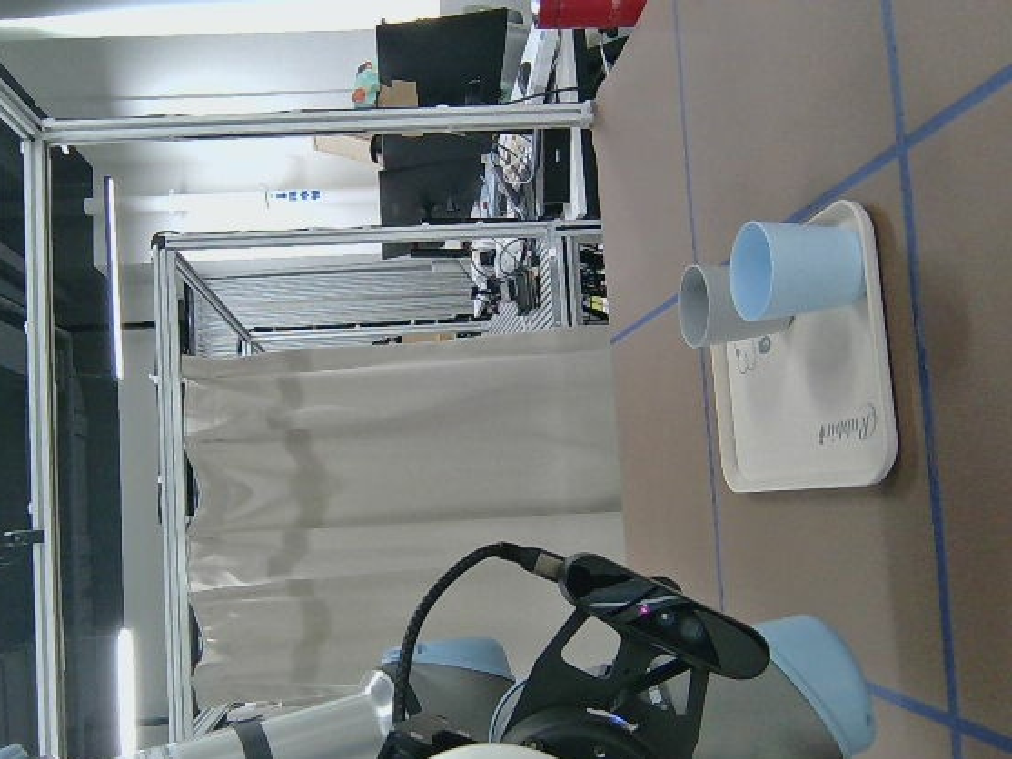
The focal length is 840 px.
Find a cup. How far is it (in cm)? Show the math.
Position in the image: (787, 267)
Edges: (731, 271), (863, 271)
Size in the image = 863 − 731 = 132 px
Real size ≈ 9.7 cm
Depth = focal length × real size / size in the image = 840 × 9.7 / 132 = 61.7 cm
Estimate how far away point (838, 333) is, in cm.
68.2
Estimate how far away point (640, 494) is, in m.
1.261
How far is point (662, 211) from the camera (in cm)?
109.8
